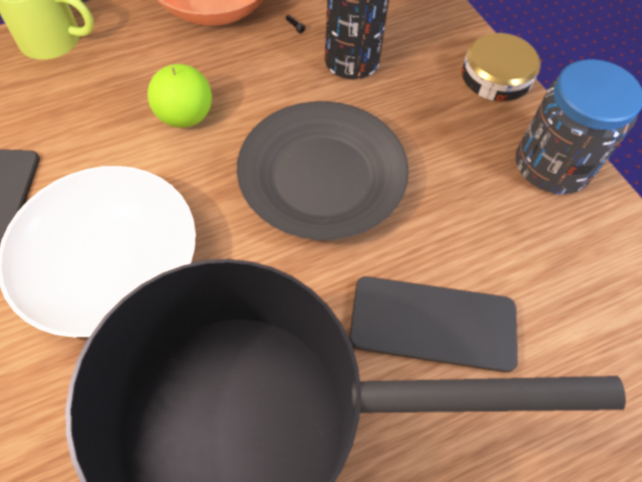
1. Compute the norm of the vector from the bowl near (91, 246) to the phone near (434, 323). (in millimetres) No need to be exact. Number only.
345
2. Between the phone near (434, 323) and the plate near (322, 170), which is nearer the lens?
phone
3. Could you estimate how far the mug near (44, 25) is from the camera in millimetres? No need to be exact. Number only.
653
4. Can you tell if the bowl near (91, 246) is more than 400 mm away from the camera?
yes
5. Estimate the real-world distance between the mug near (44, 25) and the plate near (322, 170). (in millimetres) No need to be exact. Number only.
374
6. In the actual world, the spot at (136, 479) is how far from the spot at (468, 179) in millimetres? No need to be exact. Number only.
438
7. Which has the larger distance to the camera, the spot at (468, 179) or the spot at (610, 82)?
spot at (468, 179)
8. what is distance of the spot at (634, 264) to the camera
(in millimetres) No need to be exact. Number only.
572
